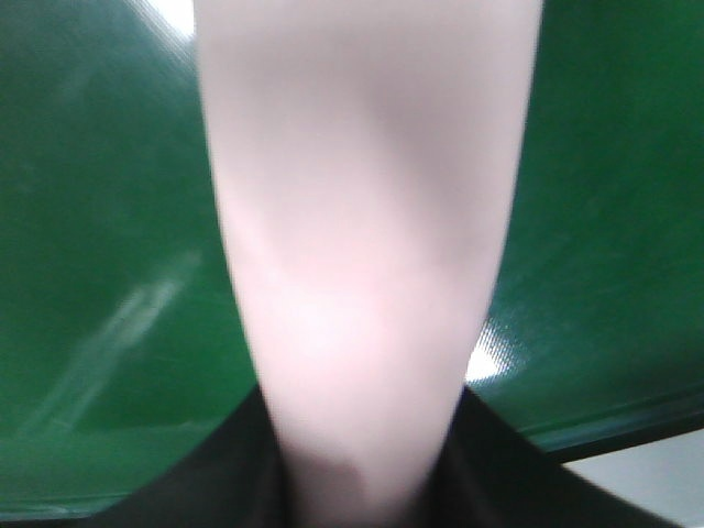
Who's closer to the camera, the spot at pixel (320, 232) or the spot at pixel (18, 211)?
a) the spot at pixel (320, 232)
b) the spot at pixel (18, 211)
a
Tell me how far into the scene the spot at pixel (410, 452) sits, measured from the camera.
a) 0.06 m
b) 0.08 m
b
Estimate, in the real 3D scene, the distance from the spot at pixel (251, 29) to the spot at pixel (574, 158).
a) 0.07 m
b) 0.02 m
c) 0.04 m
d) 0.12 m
d
